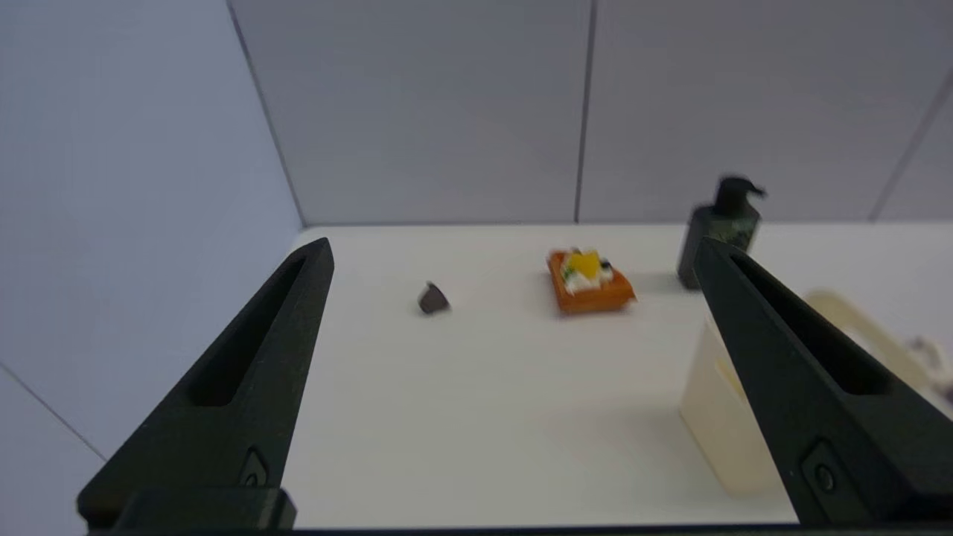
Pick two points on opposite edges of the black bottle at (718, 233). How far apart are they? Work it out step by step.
Physical size ≈ 6.7 cm
Endpoints: (689, 223), (749, 244)
Size in pixels = √((749 - 689)² + (244 - 223)²) = 64 px
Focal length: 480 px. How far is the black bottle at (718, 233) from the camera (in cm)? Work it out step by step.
Depth = focal length × physical size / size in pixels = 480 × 6.7 / 64 = 50.2 cm
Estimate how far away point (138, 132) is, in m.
0.412
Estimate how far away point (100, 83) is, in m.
0.374
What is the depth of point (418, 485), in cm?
39.7
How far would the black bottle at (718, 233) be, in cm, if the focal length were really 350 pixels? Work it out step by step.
Depth = focal length × physical size / size in pixels = 350 × 6.7 / 64 = 36.6 cm
